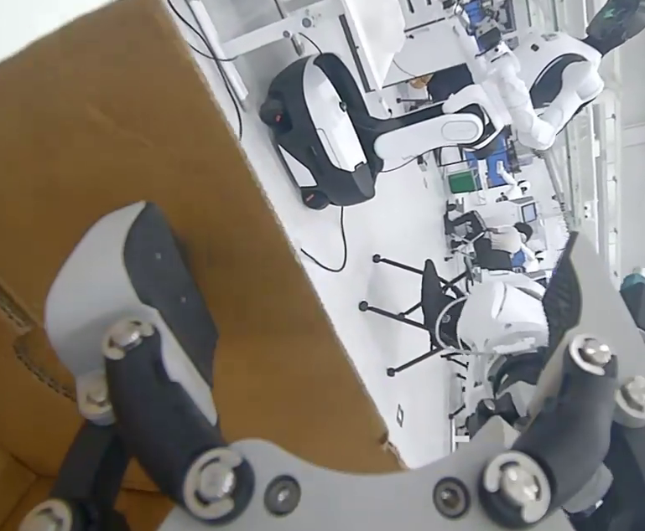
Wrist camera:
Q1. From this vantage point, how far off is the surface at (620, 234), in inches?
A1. The depth is 232.1 in.

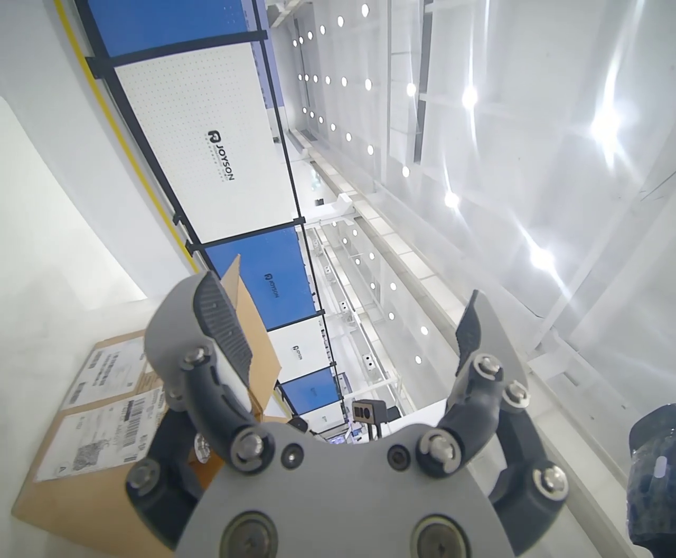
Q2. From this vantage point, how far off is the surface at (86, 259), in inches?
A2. The depth is 15.1 in.

